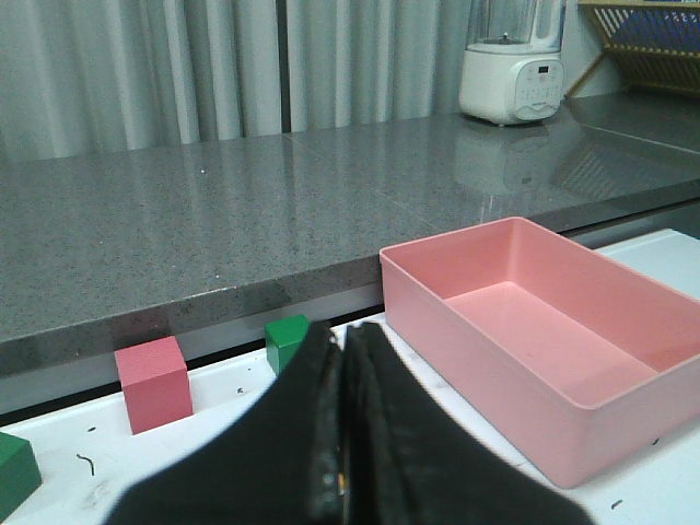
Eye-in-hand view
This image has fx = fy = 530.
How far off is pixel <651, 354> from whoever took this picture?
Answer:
Maybe 62.2 cm.
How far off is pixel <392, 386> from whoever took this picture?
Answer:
Maybe 9.1 cm.
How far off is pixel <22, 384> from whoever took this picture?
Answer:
Maybe 53.7 cm.
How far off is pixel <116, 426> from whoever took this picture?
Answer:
Maybe 54.0 cm.
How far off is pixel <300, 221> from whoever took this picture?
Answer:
Maybe 77.2 cm.
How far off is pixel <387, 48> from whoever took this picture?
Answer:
Maybe 129.0 cm.
